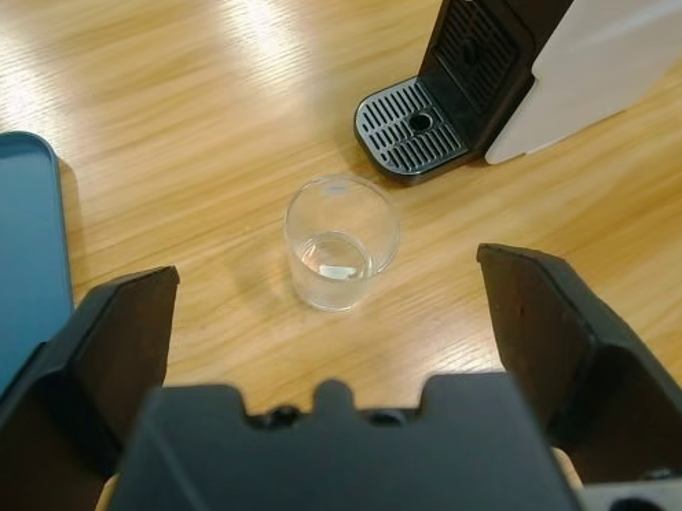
Quick one: depth of the spot at pixel x=513, y=132?
A. 72.5 centimeters
B. 6.8 centimeters
C. 33.0 centimeters
D. 15.0 centimeters
C
Give me the depth of the tumbler near x=343, y=239.
A. 33.1 centimeters
B. 15.1 centimeters
C. 72.7 centimeters
D. 159.7 centimeters
A
Based on this photo, what's the distance between the tumbler near x=343, y=239 and the spot at pixel x=615, y=264?
A. 22.7 centimeters
B. 39.5 centimeters
A
please estimate depth for the spot at pixel x=358, y=298
A. 16.7 centimeters
B. 56.2 centimeters
C. 30.6 centimeters
C
Which one is closer to the lens, the spot at pixel x=585, y=440 or the spot at pixel x=615, y=264, in this image?
A. the spot at pixel x=615, y=264
B. the spot at pixel x=585, y=440
B
Which has the lower depth value, the spot at pixel x=69, y=179 or the spot at pixel x=519, y=367?
A. the spot at pixel x=519, y=367
B. the spot at pixel x=69, y=179
A
What's the camera depth reading for the spot at pixel x=272, y=268?
A. 31.7 centimeters
B. 17.1 centimeters
A
